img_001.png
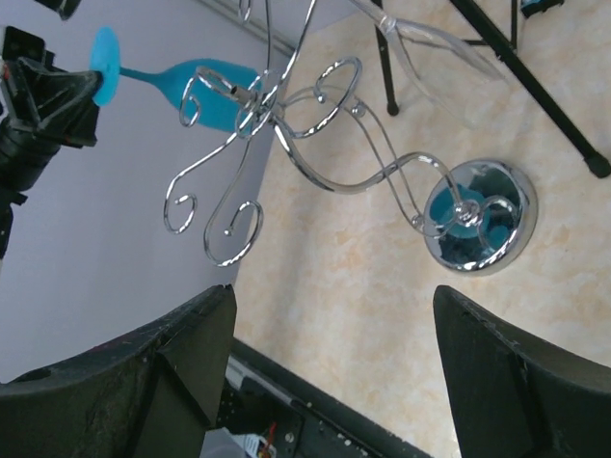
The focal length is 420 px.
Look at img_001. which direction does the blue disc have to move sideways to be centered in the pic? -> Right
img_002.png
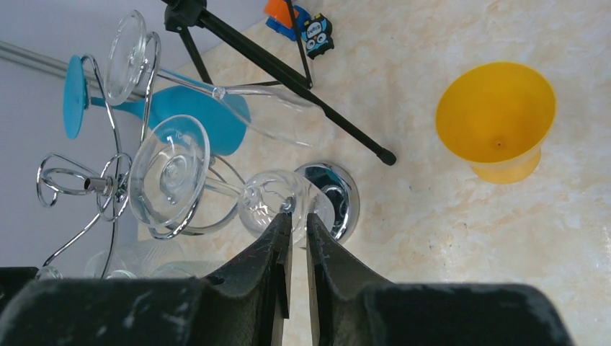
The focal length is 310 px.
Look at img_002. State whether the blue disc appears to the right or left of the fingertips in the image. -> Left
